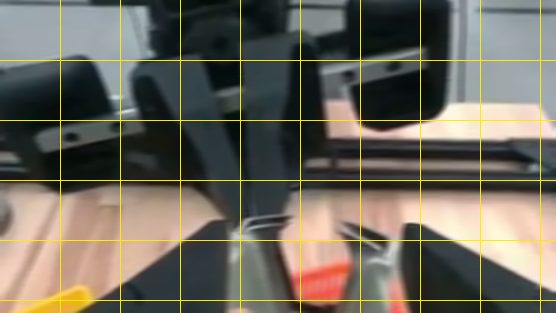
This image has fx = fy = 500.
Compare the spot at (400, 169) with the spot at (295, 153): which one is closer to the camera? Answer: the spot at (295, 153)
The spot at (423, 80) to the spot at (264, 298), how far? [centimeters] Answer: approximately 12.9 cm
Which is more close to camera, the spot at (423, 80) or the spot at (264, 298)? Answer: the spot at (264, 298)
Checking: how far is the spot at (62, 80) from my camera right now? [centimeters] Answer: approximately 19.6 cm
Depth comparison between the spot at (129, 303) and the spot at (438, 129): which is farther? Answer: the spot at (438, 129)
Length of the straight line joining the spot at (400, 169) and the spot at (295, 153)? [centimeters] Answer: approximately 41.4 cm
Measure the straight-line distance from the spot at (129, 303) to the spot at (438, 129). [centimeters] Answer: approximately 64.9 cm
